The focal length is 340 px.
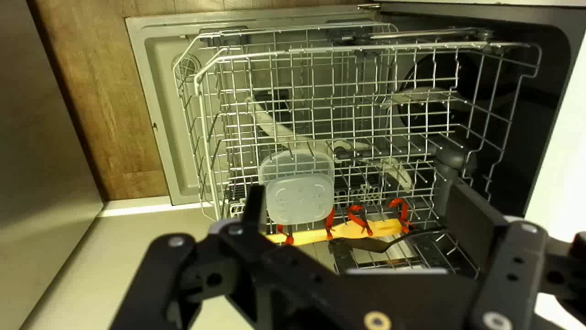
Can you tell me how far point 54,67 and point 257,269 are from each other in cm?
133.1

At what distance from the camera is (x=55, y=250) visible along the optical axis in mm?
1000

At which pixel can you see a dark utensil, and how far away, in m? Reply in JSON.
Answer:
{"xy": [366, 244], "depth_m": 0.805}

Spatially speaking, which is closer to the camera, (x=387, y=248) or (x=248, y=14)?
(x=387, y=248)

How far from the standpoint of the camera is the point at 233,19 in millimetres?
978

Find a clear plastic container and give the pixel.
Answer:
[300, 200]

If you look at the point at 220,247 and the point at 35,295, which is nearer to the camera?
the point at 220,247

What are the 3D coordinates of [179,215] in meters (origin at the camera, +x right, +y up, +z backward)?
(-0.440, -0.189, -1.274)

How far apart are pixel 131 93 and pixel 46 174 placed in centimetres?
37.4

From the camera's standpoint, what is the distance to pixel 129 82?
1161mm

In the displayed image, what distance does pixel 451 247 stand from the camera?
812 millimetres

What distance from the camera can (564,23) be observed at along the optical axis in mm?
415

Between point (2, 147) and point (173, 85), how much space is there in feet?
1.500

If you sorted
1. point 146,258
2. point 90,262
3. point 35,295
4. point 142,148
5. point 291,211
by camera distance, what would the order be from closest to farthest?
1. point 146,258
2. point 291,211
3. point 35,295
4. point 90,262
5. point 142,148

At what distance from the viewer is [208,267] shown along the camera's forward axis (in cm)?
11.1

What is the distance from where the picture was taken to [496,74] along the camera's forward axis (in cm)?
58.2

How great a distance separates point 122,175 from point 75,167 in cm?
18.8

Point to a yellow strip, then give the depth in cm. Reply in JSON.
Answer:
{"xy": [347, 230], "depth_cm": 78.2}

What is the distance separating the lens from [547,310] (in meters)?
0.481

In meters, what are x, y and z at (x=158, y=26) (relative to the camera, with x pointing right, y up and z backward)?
(-0.393, 0.400, -0.967)
